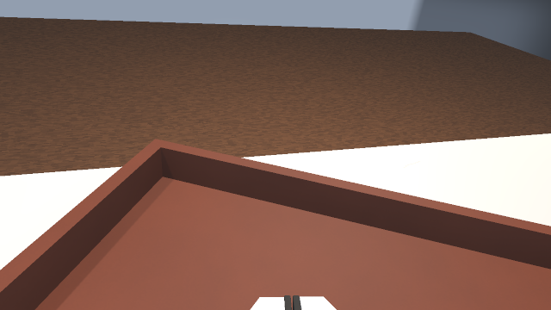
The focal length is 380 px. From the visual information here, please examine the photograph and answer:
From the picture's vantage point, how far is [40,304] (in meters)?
0.15

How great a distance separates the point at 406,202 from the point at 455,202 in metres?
0.06

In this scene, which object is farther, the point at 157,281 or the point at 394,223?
the point at 394,223

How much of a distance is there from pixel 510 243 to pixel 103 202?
196 millimetres

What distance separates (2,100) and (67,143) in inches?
27.34

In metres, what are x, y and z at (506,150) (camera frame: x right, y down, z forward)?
(0.187, -0.004, 0.310)

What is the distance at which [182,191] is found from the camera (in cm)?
21.6

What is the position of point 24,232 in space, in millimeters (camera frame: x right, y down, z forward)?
(-119, 37, 181)

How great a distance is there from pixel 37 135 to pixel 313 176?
2.09 meters

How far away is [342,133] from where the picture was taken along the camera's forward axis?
2269 millimetres

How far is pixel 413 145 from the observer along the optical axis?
30.0cm

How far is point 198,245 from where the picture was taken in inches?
7.12

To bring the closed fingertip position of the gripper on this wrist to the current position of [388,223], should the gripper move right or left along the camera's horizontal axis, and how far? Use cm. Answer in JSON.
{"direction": "right", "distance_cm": 5.5}

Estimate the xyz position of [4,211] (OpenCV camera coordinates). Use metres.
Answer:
(-0.136, 0.028, 0.192)

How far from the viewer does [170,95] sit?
251.1 centimetres

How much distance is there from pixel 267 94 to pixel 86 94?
3.811 ft

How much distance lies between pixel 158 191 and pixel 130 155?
5.724ft

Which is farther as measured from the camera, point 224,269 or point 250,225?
point 250,225

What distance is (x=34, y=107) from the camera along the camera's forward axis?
2173 mm

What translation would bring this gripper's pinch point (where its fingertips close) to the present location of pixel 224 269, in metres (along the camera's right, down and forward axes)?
(-0.027, 0.006, 0.057)

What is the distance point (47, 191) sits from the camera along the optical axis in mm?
209

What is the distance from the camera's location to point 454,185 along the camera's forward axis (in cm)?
25.6

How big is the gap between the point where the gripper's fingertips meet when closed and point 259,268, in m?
0.06
